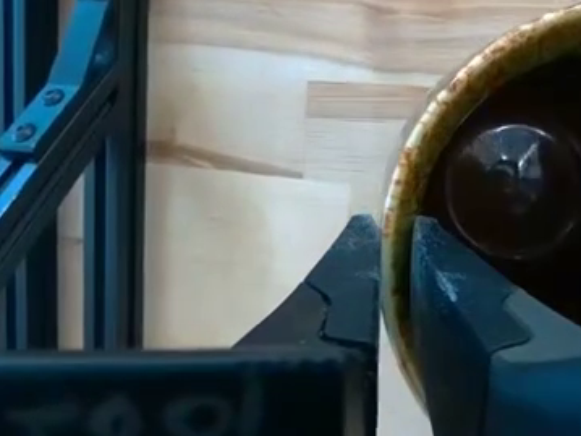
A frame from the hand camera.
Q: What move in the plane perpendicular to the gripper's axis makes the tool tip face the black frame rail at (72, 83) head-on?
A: 12.5 cm to the left / 1.0 cm up.
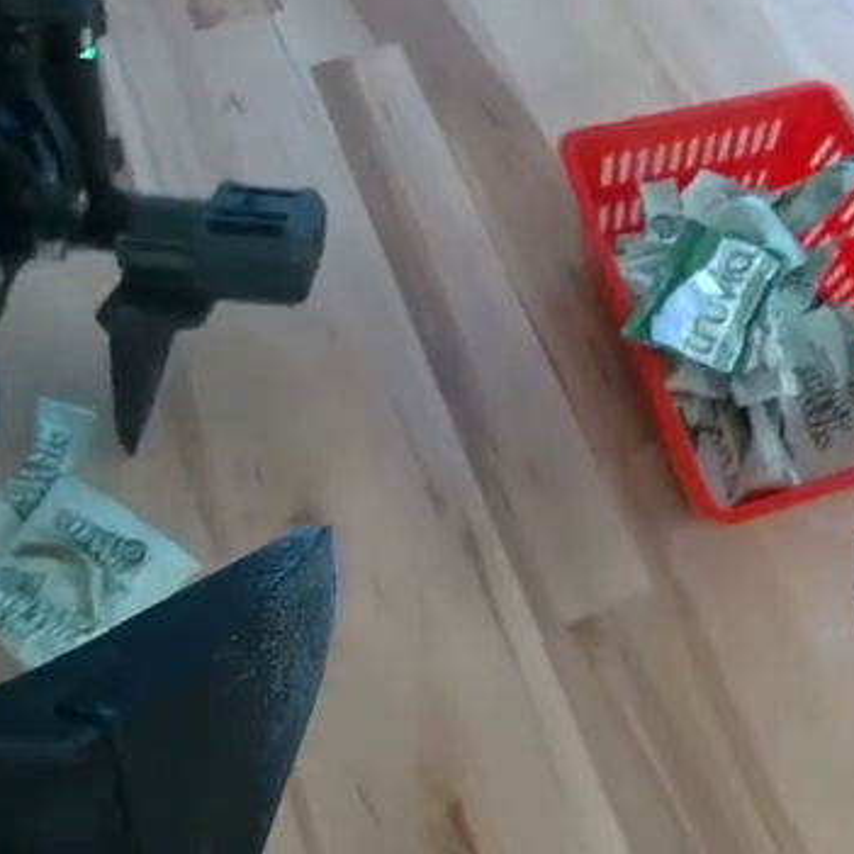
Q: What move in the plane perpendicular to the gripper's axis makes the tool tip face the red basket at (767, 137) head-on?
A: 8.2 cm to the right / 5.2 cm up.
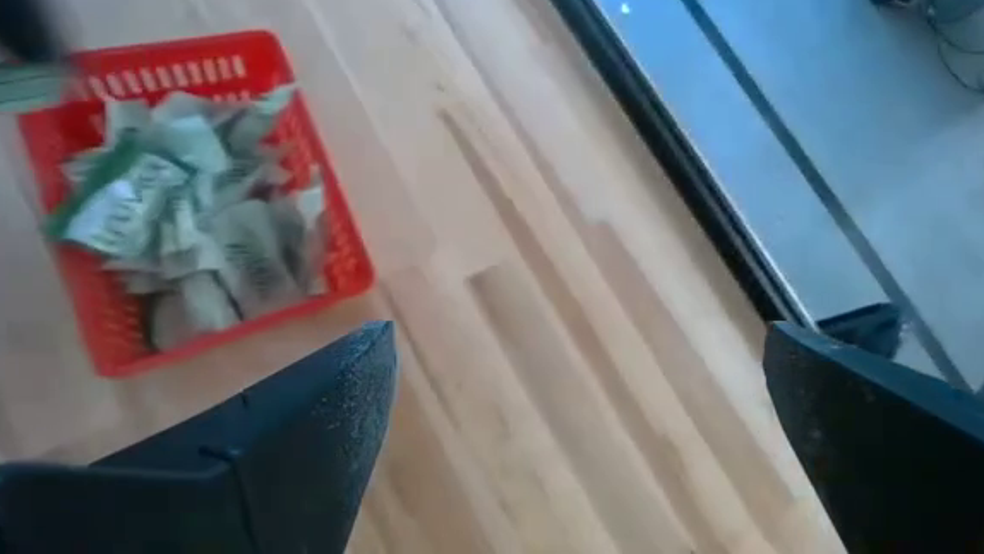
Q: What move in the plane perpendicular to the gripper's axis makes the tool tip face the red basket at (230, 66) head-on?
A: 17.2 cm to the left / 4.3 cm up.
